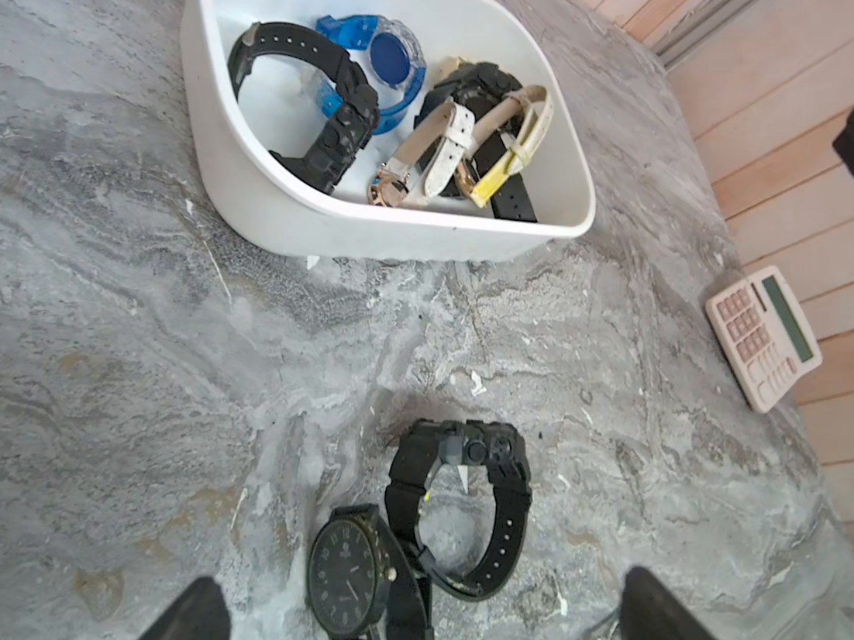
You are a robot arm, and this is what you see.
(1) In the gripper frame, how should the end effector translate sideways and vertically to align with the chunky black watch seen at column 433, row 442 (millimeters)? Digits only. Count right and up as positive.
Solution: 4, -66
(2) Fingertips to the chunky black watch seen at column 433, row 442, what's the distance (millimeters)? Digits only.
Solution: 131
